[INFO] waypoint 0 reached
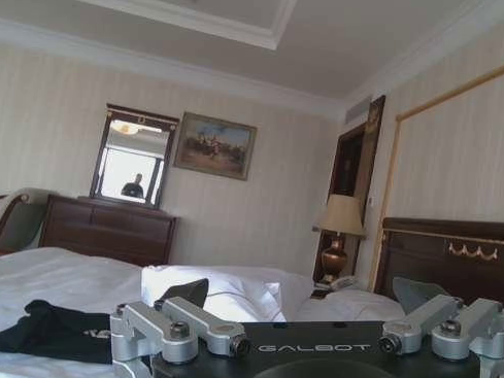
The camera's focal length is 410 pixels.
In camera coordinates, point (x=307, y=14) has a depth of 2.83 m.
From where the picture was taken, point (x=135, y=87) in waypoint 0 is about 4.29 m away.
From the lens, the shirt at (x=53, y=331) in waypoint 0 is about 1.03 m away.
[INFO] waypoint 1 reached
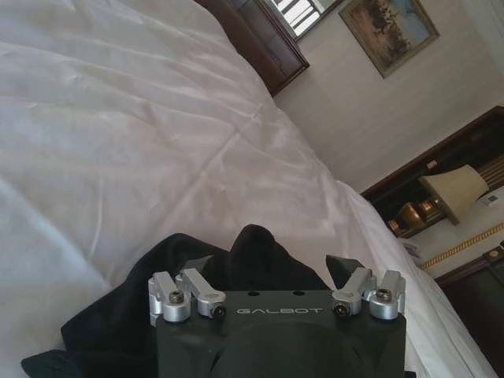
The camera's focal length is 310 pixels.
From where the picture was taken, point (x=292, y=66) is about 2.73 m away.
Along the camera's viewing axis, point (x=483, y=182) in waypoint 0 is 1.89 m out.
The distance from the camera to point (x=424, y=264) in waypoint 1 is 2.20 m.
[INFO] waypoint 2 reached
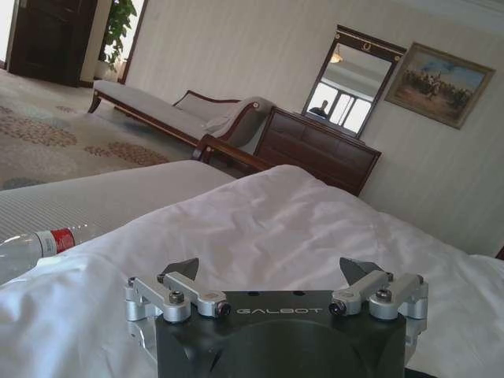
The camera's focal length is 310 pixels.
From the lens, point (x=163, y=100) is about 3.75 m away.
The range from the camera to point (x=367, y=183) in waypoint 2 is 3.37 m.
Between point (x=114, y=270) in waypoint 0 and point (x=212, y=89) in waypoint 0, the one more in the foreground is point (x=114, y=270) in waypoint 0.
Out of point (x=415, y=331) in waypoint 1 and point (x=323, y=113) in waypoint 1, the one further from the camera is point (x=323, y=113) in waypoint 1.
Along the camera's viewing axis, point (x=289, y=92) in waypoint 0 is 4.46 m out.
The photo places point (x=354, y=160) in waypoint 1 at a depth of 3.48 m.
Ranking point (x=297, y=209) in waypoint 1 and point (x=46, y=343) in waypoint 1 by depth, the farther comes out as point (x=297, y=209) in waypoint 1.
